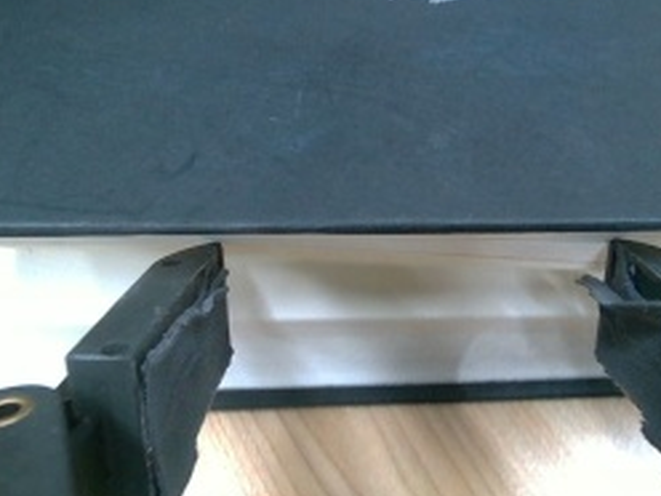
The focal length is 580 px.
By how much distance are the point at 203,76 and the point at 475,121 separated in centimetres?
5.6

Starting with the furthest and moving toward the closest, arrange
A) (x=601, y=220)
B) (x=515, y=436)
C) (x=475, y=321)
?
(x=515, y=436), (x=475, y=321), (x=601, y=220)

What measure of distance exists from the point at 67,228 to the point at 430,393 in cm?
7.4

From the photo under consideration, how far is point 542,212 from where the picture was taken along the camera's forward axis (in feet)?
0.281

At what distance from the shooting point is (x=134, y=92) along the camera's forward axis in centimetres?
11.3

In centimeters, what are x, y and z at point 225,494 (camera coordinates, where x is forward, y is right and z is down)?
(12.2, -2.1, 5.1)

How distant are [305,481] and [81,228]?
0.070m

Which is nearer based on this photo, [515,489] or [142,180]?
[142,180]

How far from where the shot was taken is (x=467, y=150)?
0.095 metres

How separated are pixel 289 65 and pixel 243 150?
33 millimetres

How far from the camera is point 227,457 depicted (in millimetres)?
125

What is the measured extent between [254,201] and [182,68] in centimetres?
4.8

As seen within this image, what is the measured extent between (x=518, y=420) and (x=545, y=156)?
0.186 ft

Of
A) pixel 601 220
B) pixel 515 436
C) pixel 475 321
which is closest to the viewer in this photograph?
pixel 601 220

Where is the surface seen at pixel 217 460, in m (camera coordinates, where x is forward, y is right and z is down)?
(0.125, -0.024, 0.045)

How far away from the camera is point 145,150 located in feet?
0.323

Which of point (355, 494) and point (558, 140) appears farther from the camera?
point (355, 494)

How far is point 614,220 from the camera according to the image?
0.084 m

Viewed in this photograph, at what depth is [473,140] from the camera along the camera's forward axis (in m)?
0.097

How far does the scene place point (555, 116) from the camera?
10.2cm

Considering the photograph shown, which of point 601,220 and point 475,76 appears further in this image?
point 475,76

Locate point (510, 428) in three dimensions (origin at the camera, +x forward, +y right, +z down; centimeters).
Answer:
(12.5, 3.9, 3.9)

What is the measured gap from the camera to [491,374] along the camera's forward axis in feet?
0.385
